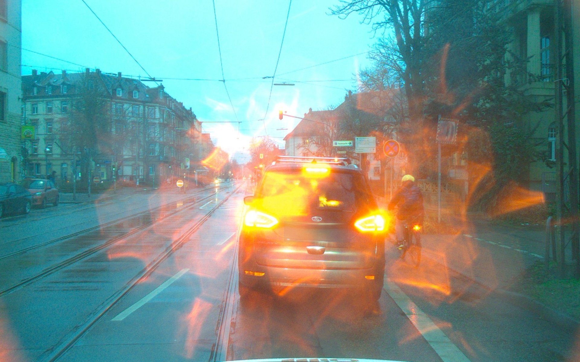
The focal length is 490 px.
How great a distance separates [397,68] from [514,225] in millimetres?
6383

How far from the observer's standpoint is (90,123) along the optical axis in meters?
55.9

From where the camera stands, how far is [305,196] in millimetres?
5557

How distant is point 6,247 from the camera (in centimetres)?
1084

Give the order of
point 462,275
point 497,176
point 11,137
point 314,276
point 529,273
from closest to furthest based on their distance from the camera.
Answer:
point 314,276 < point 529,273 < point 462,275 < point 497,176 < point 11,137

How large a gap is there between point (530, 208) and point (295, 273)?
1411cm

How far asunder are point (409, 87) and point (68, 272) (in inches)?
430

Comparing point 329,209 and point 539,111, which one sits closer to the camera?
point 329,209

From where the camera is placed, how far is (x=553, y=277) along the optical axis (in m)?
7.43

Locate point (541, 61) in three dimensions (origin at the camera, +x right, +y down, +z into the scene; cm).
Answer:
(1125, -506, 2225)

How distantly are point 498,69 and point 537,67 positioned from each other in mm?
2410

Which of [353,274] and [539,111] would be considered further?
[539,111]

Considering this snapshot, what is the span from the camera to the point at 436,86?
2101cm

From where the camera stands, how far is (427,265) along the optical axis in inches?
356

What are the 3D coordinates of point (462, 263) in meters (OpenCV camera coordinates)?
(3.23, 1.58, 9.44)

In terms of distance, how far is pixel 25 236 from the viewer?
43.5 feet

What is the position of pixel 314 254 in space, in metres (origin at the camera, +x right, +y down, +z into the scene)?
(0.21, 0.82, 5.47)

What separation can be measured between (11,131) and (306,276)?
37.0m

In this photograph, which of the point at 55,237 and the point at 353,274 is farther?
the point at 55,237

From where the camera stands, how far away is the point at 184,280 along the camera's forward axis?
7281 mm

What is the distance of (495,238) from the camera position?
12761 millimetres

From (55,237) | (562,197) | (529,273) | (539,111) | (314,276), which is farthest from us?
(539,111)

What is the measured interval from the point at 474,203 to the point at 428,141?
11.8 ft
